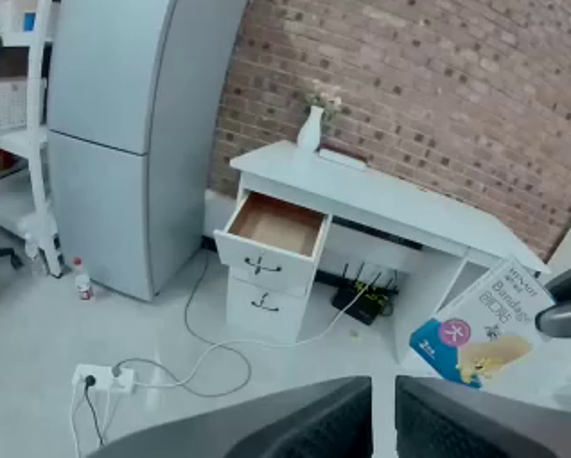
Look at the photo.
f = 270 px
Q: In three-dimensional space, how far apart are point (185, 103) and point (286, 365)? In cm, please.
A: about 120.6 cm
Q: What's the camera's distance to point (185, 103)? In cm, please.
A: about 114.5 cm
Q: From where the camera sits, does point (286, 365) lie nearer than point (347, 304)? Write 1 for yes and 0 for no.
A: 1
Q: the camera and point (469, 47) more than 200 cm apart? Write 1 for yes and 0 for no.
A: 0
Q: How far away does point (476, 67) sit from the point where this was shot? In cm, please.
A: about 105.8 cm
